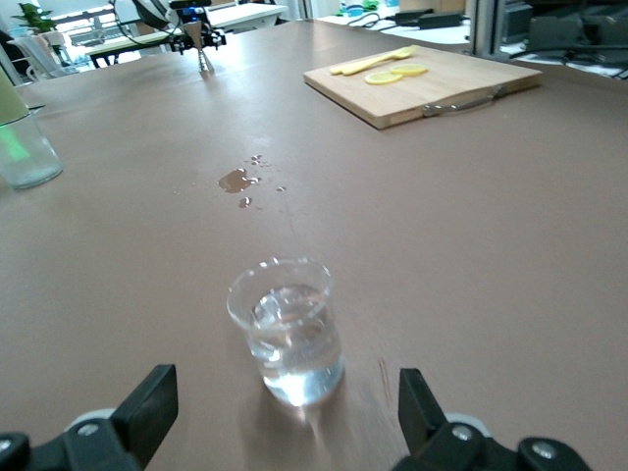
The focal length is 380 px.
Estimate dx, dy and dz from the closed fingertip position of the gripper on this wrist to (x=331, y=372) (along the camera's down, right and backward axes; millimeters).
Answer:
(8, 18, -25)

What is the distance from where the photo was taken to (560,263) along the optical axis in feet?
0.773

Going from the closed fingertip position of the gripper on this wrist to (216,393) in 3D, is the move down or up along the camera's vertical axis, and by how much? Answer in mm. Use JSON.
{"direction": "down", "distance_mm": 24}

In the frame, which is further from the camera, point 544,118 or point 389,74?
point 389,74

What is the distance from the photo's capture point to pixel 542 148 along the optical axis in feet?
1.182

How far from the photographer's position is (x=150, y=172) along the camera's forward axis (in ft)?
1.586

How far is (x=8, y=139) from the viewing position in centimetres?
48.1

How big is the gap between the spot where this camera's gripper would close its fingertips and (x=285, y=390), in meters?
0.025

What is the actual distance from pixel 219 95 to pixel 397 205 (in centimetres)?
56.6

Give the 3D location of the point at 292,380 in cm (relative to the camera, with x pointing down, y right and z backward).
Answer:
(6.8, -1.1, -17.9)

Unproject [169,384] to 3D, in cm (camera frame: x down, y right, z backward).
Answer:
(5.5, -5.5, -14.2)

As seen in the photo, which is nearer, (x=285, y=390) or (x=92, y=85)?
(x=285, y=390)

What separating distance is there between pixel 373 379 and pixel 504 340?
0.237ft

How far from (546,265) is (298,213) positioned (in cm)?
19.3

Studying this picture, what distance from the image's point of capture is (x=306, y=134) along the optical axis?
49.3 cm

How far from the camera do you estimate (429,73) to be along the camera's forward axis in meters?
0.569

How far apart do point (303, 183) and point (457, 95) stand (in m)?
0.245

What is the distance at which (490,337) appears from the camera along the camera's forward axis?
201mm

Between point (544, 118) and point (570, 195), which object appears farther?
point (544, 118)

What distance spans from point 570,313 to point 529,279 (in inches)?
1.21

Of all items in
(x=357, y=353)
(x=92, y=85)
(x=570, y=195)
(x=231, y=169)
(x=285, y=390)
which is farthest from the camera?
(x=92, y=85)

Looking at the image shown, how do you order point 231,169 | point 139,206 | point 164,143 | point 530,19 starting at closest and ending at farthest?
point 139,206
point 231,169
point 164,143
point 530,19

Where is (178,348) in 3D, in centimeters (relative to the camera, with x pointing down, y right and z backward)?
(6.9, -8.5, -23.2)

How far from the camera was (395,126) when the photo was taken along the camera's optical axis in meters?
0.466

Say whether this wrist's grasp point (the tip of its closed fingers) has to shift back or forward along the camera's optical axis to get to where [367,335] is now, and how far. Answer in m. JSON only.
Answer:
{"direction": "forward", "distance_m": 0.053}

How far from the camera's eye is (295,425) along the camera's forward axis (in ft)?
0.591

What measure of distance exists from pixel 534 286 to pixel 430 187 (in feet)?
0.447
